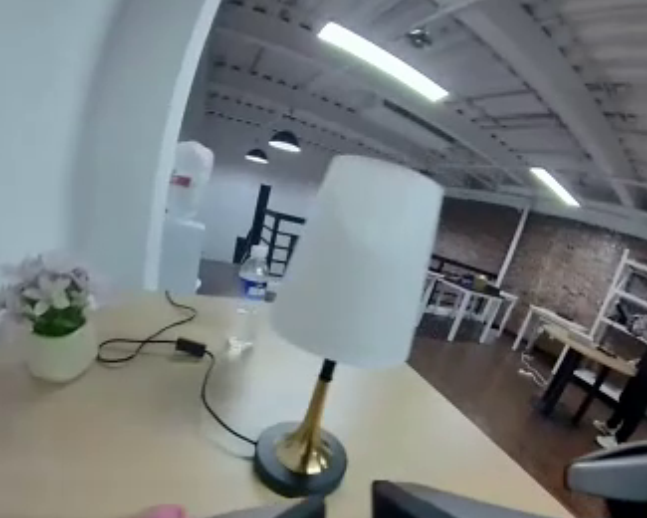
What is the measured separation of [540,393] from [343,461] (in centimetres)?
352.9

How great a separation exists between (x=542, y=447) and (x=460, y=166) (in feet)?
16.323

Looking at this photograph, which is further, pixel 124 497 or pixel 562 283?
pixel 562 283

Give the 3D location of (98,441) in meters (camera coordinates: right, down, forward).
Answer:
(-0.307, 0.221, 0.299)

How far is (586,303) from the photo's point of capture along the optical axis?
3.680 meters

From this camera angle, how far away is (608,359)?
6.203 ft

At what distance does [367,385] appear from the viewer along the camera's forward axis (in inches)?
24.52

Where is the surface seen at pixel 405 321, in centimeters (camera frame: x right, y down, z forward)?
(7.4, 5.5, 26.2)

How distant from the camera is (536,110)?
9.637 feet

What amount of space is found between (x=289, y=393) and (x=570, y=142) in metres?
4.396

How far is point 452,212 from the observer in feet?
21.162

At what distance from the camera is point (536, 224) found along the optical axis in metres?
4.834

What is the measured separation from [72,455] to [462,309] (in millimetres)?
4039

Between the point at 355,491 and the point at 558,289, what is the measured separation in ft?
17.765

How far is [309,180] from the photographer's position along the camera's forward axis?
6.347 meters

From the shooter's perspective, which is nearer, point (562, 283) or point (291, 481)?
point (291, 481)

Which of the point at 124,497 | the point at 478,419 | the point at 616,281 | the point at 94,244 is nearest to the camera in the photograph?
the point at 124,497

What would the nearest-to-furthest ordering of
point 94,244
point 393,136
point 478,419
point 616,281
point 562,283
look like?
point 94,244 → point 478,419 → point 616,281 → point 562,283 → point 393,136

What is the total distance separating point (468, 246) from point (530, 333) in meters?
2.309

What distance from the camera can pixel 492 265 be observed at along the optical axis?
5422mm

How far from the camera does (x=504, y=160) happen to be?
14.420 feet

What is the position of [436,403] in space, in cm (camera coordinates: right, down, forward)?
(26.4, 32.5, 60.5)

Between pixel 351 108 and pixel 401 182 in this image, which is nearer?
pixel 401 182
